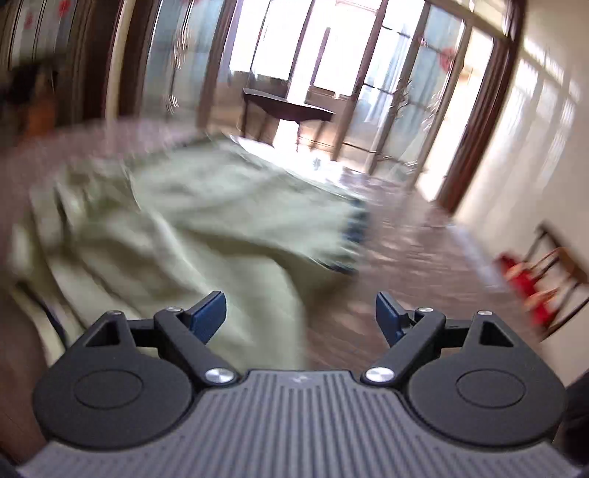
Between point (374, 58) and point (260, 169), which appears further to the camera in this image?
point (374, 58)

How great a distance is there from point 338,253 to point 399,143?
2277 mm

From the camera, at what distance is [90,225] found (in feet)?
0.938

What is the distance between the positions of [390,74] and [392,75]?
0.091ft

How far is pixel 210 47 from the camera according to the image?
2.040 meters

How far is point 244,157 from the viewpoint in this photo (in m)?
0.643

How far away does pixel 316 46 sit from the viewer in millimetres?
2055

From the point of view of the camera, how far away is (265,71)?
2.275 metres

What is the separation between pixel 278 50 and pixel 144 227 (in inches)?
98.34

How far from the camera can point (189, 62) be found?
6.945 feet

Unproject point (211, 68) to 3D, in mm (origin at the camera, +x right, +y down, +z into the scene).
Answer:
(-818, -1537, 2119)

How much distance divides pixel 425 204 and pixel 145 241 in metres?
0.731

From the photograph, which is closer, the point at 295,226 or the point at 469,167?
the point at 295,226

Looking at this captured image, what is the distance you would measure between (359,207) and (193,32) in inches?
101.54

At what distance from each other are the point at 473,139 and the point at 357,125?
112.3 centimetres

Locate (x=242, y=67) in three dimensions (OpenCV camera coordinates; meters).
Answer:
(-0.551, -1.610, 2.269)

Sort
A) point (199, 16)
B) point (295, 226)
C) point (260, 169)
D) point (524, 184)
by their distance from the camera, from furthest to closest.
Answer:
point (199, 16) → point (524, 184) → point (260, 169) → point (295, 226)

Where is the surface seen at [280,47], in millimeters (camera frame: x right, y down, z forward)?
(-182, -1743, 2134)

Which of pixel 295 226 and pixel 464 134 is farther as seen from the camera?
pixel 464 134

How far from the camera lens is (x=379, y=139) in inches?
91.44

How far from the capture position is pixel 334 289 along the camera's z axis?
1.112 ft

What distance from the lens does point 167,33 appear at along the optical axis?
1.936 metres

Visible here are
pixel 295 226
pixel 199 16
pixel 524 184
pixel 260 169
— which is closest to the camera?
pixel 295 226
